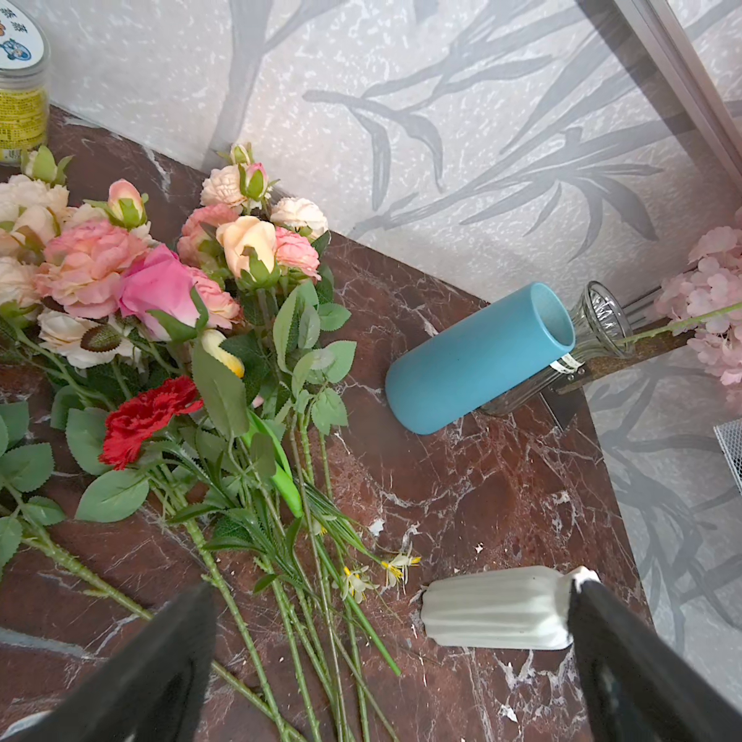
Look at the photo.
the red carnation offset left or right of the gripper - left 16 cm
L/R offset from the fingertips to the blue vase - right 8 cm
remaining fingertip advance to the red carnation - 17 cm
